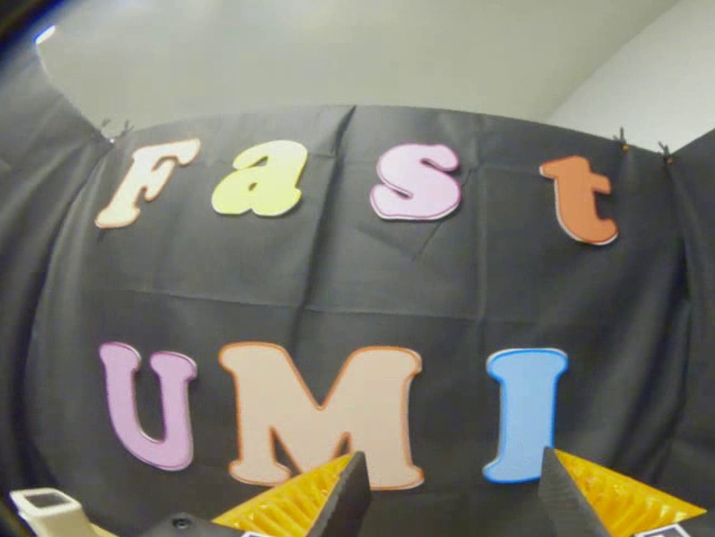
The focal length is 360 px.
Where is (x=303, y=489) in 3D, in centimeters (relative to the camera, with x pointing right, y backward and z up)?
(-2.5, -10.3, -8.5)

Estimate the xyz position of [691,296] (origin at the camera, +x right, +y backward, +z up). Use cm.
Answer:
(80.7, -60.6, -4.9)

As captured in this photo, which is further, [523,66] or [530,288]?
[523,66]

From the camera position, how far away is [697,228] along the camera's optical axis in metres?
0.627

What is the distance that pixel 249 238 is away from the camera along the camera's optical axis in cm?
73.7

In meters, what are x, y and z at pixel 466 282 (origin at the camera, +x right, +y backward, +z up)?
(0.208, -0.669, -0.030)

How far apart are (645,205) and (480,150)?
0.477 metres

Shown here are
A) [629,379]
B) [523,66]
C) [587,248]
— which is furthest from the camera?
[523,66]

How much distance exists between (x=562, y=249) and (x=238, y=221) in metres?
0.706

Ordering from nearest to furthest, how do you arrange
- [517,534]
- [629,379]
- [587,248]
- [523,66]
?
1. [517,534]
2. [629,379]
3. [587,248]
4. [523,66]

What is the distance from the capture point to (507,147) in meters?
0.816

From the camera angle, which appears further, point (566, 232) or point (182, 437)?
point (566, 232)

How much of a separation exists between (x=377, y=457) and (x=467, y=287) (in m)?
0.397

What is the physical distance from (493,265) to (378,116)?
551 mm

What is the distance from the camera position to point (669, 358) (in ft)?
1.852

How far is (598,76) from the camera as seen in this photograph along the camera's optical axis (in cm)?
138.1

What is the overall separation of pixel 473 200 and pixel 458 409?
19.71 inches

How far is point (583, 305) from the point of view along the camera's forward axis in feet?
2.072

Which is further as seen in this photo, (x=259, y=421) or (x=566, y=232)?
(x=566, y=232)

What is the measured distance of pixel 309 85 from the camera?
6.372 ft

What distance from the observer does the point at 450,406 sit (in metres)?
0.569

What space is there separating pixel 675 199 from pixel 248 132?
47.91 inches

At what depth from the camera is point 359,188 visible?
2.561 feet
